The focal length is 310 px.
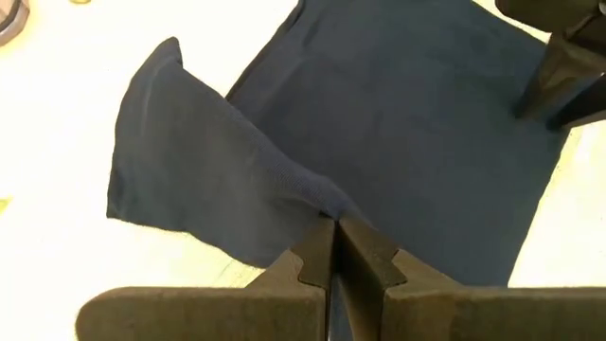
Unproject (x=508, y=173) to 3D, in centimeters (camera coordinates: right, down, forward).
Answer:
(15.2, 0.0, 22.8)

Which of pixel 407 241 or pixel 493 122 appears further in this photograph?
pixel 493 122

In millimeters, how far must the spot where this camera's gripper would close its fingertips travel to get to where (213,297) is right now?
79

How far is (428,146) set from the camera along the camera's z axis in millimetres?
227

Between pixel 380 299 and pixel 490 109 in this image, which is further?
pixel 490 109

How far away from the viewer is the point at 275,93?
22.5 cm

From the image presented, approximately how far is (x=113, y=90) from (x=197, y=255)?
131mm

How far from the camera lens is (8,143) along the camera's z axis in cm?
20.0

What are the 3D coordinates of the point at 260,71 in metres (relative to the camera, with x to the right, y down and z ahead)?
(-0.033, -0.076, 0.229)

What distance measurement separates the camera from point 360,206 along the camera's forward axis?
8.36 inches

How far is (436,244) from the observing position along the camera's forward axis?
0.21 metres

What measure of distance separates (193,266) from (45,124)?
14.0 cm

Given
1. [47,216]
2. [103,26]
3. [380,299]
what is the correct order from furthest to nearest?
[103,26] > [47,216] > [380,299]

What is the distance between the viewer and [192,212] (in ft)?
0.63

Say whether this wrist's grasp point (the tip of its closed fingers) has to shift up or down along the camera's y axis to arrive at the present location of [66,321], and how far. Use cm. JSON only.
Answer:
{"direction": "down", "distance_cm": 6.9}

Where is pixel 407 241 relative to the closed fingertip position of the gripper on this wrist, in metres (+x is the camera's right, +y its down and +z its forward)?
(0.060, 0.027, 0.100)

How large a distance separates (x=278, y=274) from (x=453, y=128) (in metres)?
0.21

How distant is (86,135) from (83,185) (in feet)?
0.11

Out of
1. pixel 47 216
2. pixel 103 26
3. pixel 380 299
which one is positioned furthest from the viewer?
pixel 103 26

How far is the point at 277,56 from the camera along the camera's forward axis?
9.17 inches

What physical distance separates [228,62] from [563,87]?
23.0 centimetres

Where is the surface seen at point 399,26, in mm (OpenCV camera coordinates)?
(77, -120, 249)

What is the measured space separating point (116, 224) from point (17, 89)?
12.0 cm

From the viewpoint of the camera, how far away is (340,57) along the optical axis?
0.24 m

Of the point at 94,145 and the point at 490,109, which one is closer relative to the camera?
the point at 94,145

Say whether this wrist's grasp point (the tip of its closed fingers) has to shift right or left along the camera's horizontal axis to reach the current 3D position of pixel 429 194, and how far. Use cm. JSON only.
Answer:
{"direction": "right", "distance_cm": 7.8}

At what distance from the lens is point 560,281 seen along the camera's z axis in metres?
0.21
